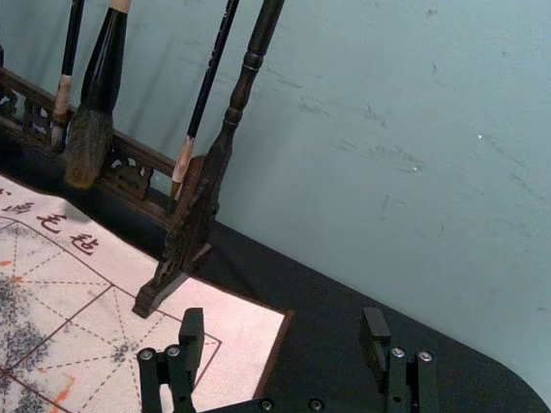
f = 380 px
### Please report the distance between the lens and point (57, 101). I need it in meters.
0.301 m

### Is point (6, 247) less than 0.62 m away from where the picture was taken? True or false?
true

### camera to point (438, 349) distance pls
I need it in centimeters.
39.3 cm

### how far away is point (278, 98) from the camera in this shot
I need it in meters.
0.386 m

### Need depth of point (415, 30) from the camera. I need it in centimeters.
33.3 cm

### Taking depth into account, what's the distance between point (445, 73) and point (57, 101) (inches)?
13.1 in

